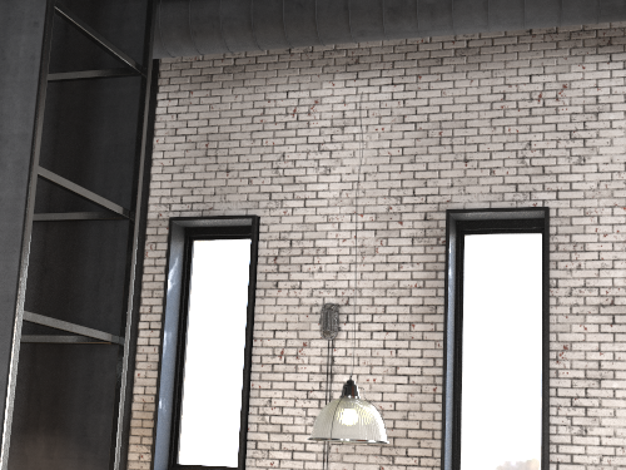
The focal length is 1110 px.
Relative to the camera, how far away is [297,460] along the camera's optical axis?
29.0ft

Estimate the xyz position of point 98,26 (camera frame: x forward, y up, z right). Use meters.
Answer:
(5.88, 1.11, -1.14)

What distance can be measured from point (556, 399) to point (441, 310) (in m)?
1.11

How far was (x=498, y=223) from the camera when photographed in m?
8.95

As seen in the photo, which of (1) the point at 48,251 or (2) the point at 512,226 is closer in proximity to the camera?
(1) the point at 48,251

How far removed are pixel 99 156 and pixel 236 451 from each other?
4.27m

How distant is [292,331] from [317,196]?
115 centimetres

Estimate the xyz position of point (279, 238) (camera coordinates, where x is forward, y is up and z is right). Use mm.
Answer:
(9293, -31, -278)

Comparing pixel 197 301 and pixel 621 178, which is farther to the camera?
pixel 197 301

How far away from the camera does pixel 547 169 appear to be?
8.70 metres

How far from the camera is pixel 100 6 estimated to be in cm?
590

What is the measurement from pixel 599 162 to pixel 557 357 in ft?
5.05

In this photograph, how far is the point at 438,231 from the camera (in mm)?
8865

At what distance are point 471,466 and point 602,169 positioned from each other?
252cm

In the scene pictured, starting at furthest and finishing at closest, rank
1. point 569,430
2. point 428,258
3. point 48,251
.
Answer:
point 428,258 > point 569,430 > point 48,251

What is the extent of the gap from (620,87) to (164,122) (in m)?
3.91

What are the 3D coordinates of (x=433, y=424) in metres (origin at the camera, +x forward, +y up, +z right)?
(8.56, -1.45, 0.93)

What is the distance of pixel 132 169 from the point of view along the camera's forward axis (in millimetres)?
5631

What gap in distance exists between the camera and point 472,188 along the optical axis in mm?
8855

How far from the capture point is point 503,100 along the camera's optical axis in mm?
8938

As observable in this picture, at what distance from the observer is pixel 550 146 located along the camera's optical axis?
28.6 ft

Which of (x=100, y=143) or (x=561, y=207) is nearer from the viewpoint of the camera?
(x=100, y=143)

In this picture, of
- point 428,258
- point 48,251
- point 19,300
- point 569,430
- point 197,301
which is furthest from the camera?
point 197,301
